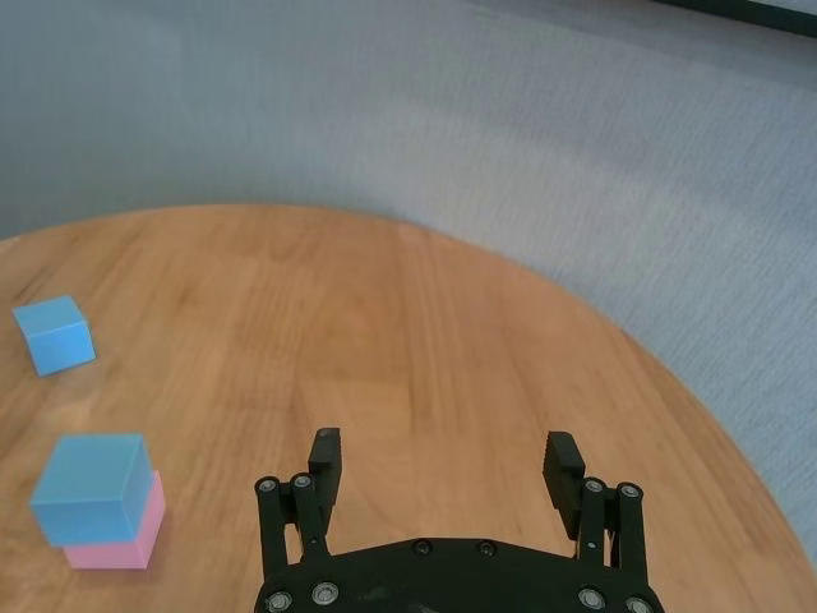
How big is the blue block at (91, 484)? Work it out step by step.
True span ≈ 4.1 cm
Edges: (91, 434), (91, 543)
Span in the image = 543 - 434 = 109 px
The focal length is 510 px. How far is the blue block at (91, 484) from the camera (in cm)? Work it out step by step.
Depth = focal length × true span / span in the image = 510 × 4.1 / 109 = 19.2 cm
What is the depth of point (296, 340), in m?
0.357
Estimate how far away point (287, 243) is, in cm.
45.9
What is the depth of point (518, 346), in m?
0.396
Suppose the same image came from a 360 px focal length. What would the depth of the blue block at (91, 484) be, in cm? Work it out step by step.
Depth = focal length × true span / span in the image = 360 × 4.1 / 109 = 13.5 cm
